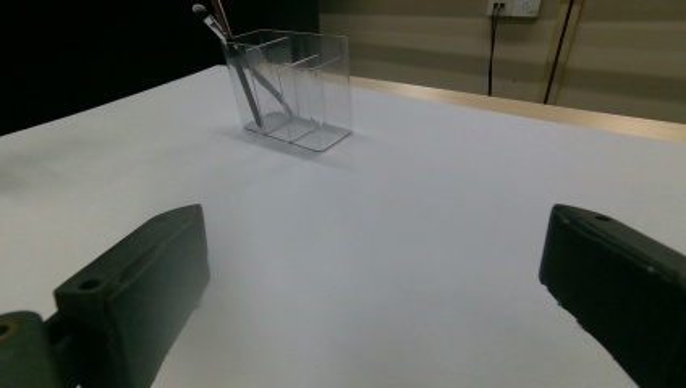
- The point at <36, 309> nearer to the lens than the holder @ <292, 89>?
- yes
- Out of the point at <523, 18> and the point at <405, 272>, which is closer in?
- the point at <405, 272>
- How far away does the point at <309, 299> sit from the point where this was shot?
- about 21.0 cm
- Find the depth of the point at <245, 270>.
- about 23.3 cm
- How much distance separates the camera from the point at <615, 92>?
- about 124.0 cm
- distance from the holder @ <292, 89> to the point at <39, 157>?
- about 31.3 cm
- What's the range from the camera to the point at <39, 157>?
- about 40.1 cm
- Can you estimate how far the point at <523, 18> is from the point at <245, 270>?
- about 142.1 cm
